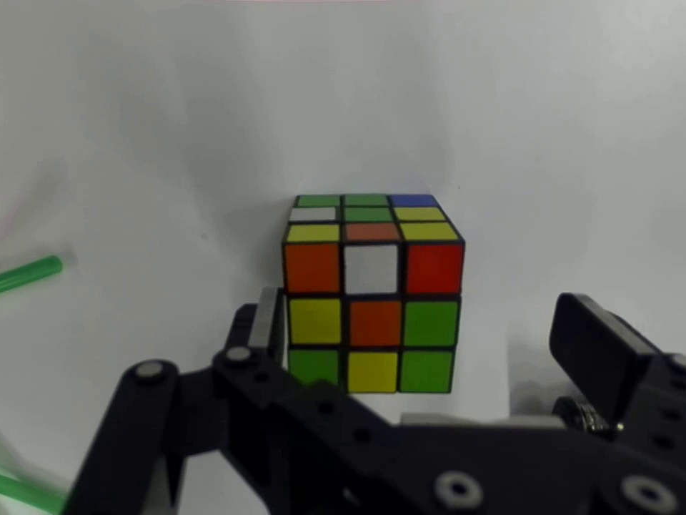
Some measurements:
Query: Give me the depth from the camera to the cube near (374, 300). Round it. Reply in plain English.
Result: It's roughly 15 centimeters from the lens.
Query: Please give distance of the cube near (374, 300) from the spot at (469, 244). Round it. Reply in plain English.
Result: Best guess: 7 centimeters.
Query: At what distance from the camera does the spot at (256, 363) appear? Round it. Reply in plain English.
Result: Close to 11 centimeters.
